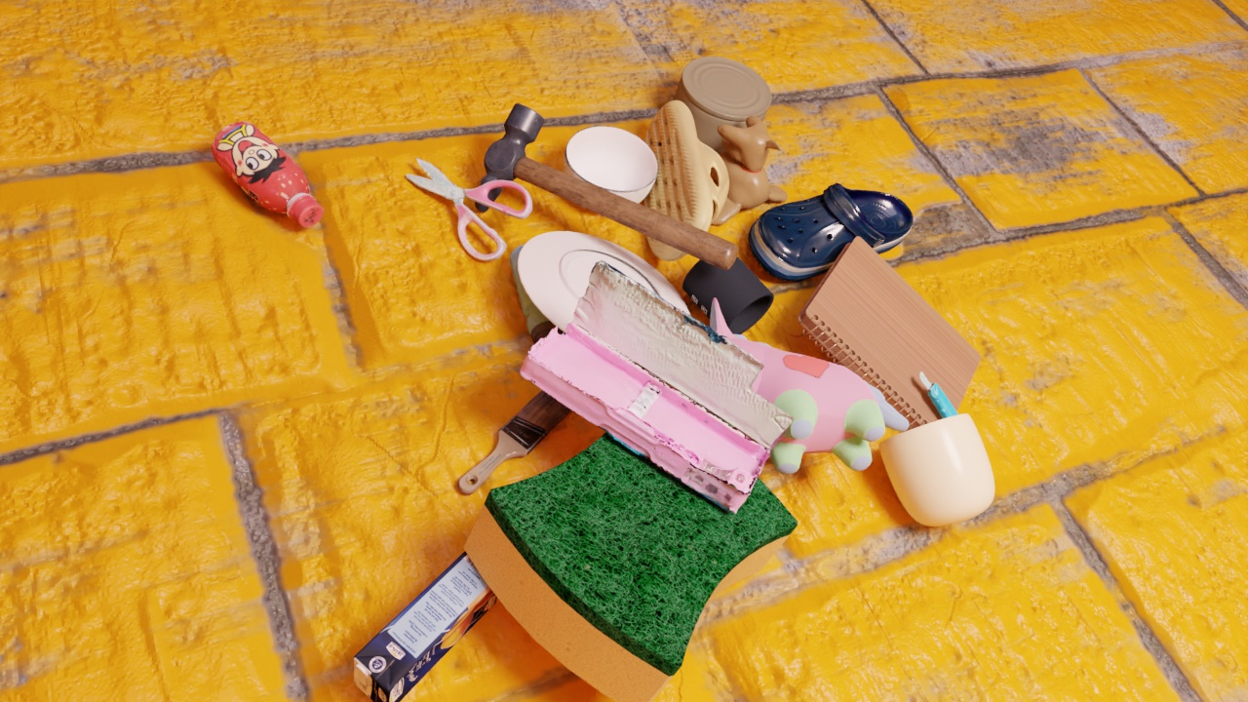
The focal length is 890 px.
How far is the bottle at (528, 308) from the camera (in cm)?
96.5
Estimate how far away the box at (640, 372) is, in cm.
78.5
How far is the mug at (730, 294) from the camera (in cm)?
102.4
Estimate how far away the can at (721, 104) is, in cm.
120.5
